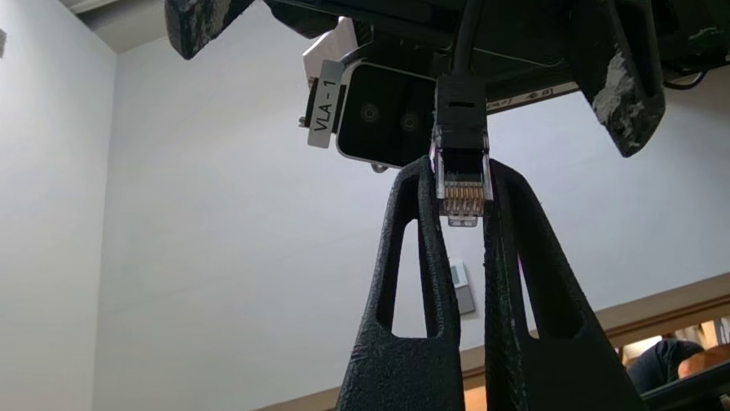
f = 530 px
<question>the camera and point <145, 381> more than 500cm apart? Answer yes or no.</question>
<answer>no</answer>
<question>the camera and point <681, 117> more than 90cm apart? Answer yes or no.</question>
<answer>yes</answer>
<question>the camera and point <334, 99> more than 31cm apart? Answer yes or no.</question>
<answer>no</answer>
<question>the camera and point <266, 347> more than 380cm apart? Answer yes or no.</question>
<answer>no</answer>
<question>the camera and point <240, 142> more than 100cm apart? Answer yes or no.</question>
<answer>yes</answer>
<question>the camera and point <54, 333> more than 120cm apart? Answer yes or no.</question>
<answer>yes</answer>
